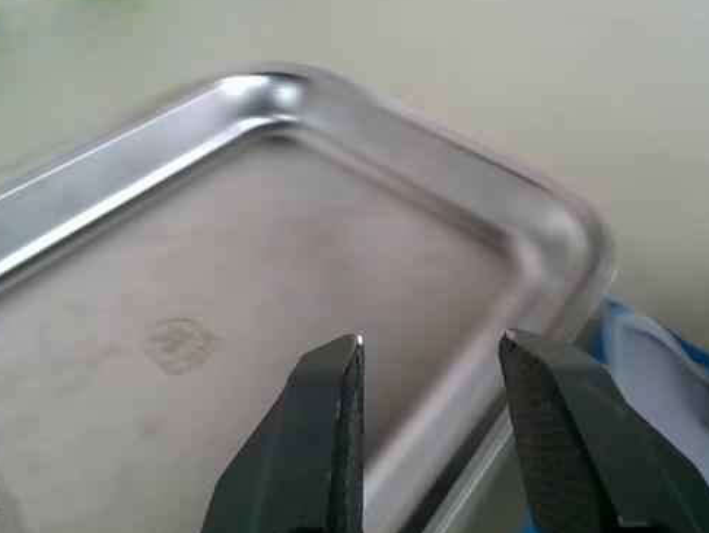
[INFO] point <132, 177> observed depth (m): 0.266
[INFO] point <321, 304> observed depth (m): 0.232
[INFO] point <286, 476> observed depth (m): 0.062
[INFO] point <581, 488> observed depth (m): 0.063
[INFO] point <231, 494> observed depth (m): 0.062
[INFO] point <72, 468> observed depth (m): 0.181
